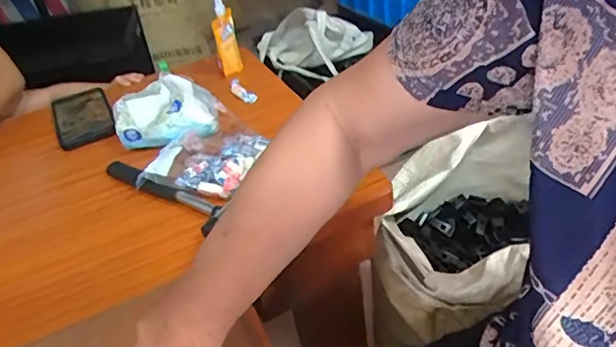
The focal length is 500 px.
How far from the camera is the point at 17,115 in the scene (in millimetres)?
862

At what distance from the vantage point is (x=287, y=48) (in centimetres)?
171.0

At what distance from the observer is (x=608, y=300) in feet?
0.796

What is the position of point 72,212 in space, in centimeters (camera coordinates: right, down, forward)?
(-27.9, 4.6, 59.2)

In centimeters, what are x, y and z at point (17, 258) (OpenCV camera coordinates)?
(-31.1, 9.1, 53.4)

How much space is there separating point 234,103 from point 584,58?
581 millimetres

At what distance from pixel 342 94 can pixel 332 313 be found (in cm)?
35.7

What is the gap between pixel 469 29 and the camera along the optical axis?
11.00 inches

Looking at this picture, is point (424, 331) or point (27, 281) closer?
point (27, 281)

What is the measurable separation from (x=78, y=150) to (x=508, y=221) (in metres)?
0.668

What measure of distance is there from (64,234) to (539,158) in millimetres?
496

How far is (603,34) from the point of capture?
22.6 centimetres

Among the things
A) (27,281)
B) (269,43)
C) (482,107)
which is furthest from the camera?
(269,43)

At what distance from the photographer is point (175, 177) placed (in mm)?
569

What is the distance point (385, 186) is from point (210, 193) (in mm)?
196

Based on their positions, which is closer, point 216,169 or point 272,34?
point 216,169

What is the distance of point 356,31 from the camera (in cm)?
166.3

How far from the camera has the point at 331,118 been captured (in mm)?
367

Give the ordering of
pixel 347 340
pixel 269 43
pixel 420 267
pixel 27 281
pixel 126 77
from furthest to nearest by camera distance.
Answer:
pixel 269 43, pixel 126 77, pixel 347 340, pixel 420 267, pixel 27 281

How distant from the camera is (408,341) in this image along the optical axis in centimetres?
71.7

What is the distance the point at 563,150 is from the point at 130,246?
428 millimetres

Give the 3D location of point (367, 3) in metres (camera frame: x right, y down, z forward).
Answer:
(0.227, -0.649, 1.925)

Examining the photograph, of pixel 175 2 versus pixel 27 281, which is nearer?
pixel 27 281
